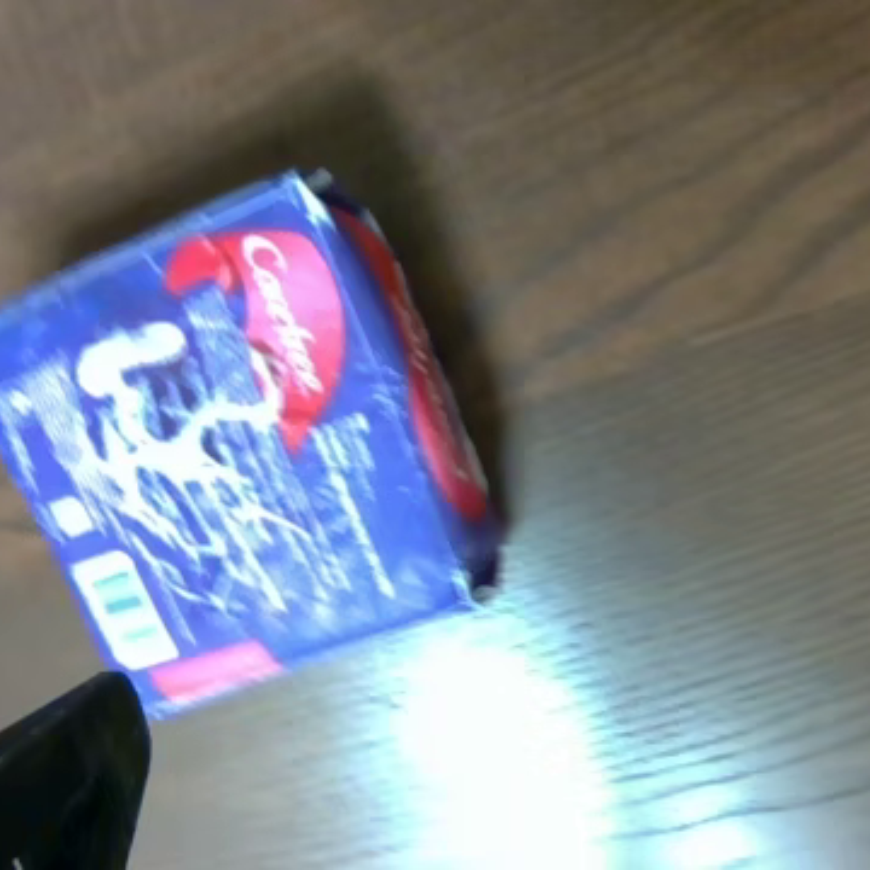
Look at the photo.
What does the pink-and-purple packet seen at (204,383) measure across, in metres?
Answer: approximately 0.118 m
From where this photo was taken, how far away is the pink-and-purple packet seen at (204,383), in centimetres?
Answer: approximately 20.1 cm
